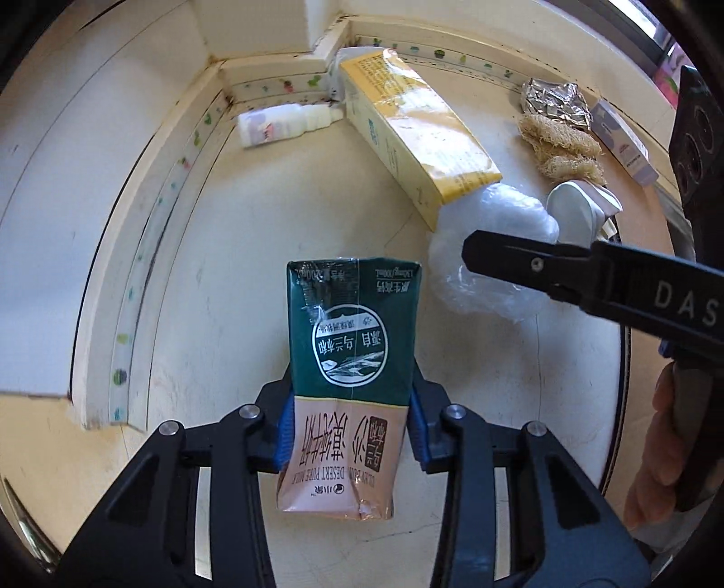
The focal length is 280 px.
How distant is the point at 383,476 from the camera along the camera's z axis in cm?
8.3

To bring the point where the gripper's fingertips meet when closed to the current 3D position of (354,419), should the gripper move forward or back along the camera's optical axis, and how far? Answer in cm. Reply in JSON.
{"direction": "back", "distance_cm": 4.4}

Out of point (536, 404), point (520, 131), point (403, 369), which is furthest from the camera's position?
point (520, 131)

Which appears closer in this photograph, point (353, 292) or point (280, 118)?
point (353, 292)

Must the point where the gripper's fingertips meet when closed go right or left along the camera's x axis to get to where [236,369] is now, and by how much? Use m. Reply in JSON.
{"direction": "left", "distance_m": 0.070}

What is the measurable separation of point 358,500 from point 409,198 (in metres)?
0.164

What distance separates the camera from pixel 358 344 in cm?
8.8

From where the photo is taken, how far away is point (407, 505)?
0.123 meters

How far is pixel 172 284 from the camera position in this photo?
161 millimetres

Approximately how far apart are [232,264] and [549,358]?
20.9cm

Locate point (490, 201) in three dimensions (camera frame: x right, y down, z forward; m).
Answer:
(0.065, -0.043, 0.120)

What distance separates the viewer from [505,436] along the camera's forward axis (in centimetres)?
6.8

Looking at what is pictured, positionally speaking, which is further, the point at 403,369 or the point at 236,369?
the point at 236,369

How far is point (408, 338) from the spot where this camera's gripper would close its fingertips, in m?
0.049

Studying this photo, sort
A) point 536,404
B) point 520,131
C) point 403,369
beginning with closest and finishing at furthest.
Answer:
point 403,369 < point 536,404 < point 520,131

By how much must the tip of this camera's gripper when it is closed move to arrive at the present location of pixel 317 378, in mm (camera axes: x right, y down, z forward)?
(-13, -5, -43)

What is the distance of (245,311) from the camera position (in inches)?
6.08

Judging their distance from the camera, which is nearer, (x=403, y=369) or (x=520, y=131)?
(x=403, y=369)

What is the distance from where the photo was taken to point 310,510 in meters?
0.076

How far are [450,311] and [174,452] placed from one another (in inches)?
5.82

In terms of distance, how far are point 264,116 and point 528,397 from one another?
0.266 m

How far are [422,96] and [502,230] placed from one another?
9.1 cm

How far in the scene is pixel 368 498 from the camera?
0.259 ft

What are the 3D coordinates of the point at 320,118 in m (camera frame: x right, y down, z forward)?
(-0.029, -0.134, 0.186)

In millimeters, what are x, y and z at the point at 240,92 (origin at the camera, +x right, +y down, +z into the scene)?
(-112, -188, 198)

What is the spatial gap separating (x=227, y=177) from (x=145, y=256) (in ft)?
0.287

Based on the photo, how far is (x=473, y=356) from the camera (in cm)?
14.7
